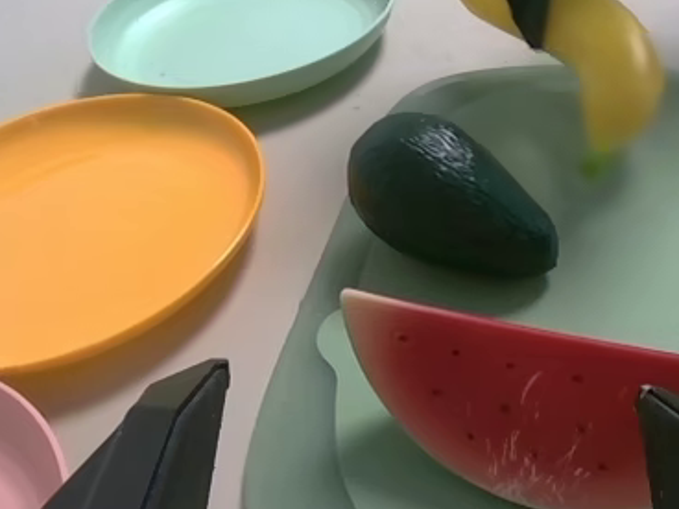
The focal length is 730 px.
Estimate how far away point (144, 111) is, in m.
0.414
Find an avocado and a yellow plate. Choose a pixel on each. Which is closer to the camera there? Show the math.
Avocado: at (432, 192), depth ≈ 29.0 cm
Yellow plate: at (43, 242), depth ≈ 36.8 cm
Compare the depths: 29.0 < 36.8
Closer: avocado
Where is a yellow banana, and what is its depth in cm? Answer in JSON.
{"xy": [596, 35], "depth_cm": 31.7}
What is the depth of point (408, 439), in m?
0.265
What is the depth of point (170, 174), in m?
0.390
